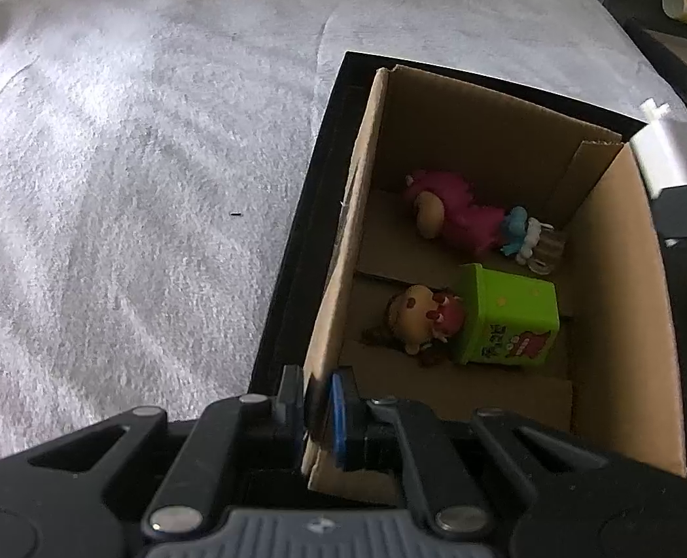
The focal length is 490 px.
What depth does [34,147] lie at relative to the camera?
0.982ft

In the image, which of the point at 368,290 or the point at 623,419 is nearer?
the point at 623,419

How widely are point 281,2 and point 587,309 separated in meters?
0.413

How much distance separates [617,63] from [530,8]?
0.123m

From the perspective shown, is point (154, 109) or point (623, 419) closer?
point (623, 419)

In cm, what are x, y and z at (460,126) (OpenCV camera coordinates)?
(6.1, -7.8, 23.6)

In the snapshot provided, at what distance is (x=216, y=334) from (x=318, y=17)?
344 mm

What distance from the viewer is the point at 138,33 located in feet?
1.296

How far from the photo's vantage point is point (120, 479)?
67 millimetres

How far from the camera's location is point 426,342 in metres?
0.213

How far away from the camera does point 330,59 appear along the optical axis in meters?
0.382

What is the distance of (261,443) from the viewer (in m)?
0.097

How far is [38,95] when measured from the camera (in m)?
0.337

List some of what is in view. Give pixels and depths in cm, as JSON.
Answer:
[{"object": "brown-haired doll", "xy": [413, 316], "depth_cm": 20.8}, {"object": "white blanket", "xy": [64, 182], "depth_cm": 28.1}, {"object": "pink doll", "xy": [450, 211], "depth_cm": 24.5}, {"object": "green cube", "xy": [506, 326], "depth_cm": 19.6}]

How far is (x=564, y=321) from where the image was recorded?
0.247 meters

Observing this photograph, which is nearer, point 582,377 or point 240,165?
point 582,377

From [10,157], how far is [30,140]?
2.1cm

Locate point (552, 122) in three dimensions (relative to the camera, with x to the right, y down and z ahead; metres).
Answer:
(0.107, -0.078, 0.221)
